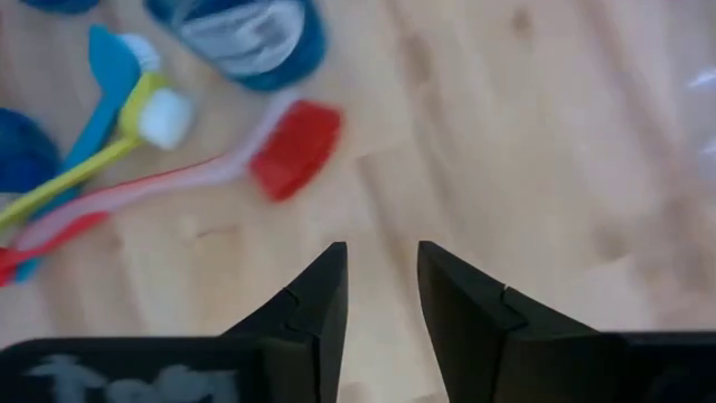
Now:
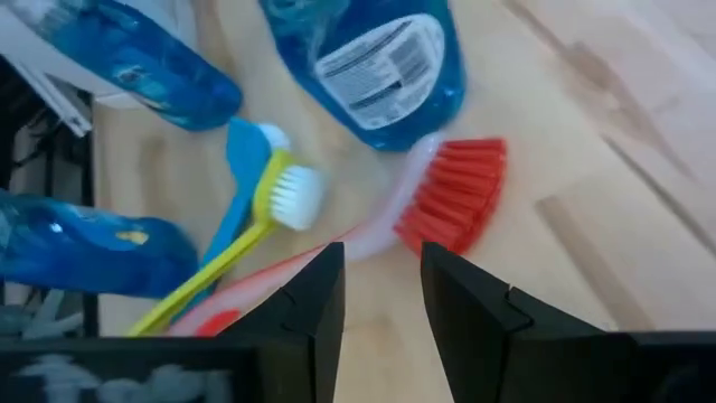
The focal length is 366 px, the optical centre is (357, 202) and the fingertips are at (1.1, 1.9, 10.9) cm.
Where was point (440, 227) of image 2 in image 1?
[281, 169]
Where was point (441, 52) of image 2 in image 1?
[300, 28]
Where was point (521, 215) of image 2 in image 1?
[343, 167]
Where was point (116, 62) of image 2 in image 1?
out of view
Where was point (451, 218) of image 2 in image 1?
[289, 164]
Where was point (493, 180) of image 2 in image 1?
[325, 140]
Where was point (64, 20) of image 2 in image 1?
out of view
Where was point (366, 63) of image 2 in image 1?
[230, 31]
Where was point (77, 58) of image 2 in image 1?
out of view
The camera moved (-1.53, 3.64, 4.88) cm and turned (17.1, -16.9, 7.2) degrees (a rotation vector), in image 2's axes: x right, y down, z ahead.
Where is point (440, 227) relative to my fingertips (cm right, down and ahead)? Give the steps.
Same point in image 1: (281, 169)
Lens distortion: small
Corrected for the turn = (281, 169) rotated by (-17.1, 16.9, -7.2) degrees = (394, 283)
Disparity in y = 283 - 227 = 56 px
Pixels from centre = 283 - 202 = 81 px
Depth = (focal length × move down - pixels from centre × move ahead) / disparity = (366 × 3.64 - 81 × 4.88) / 56 = (1332.24 - 395.28) / 56 = 936.96 / 56 = 16.7 cm
Right of the camera = (x - centre x) × depth / focal length = (440 - 357) × 16.7 / 366 = 3.8 cm
Down from the camera = (y - centre y) × depth / focal length = (227 - 202) × 16.7 / 366 = 1.1 cm
From the fingertips = (right, down, depth) - fingertips = (3.8, 1.1, 16.7) - (1.1, 1.9, 10.9) = (2.7, -0.8, 5.8) cm
Would closing now pinch that exact spot? no
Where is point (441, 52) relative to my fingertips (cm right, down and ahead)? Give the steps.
Same point in image 1: (300, 28)
Lens distortion: small
Corrected for the turn = (300, 28) rotated by (-17.1, 16.9, -7.2) degrees = (397, 151)
Disparity in y = 151 - 52 = 99 px
Pixels from centre = 151 - 202 = -51 px
Depth = (focal length × move down - pixels from centre × move ahead) / disparity = (366 × 3.64 - (-51) × 4.88) / 99 = (1332.24 - (-248.88)) / 99 = 1581.12 / 99 = 16.0 cm
Right of the camera = (x - centre x) × depth / focal length = (441 - 357) × 16.0 / 366 = 3.7 cm
Down from the camera = (y - centre y) × depth / focal length = (52 - 202) × 16.0 / 366 = -6.6 cm
From the fingertips = (right, down, depth) - fingertips = (3.7, -6.6, 16.0) - (1.1, 1.9, 10.9) = (2.6, -8.5, 5.1) cm
Would closing now pinch that exact spot? no
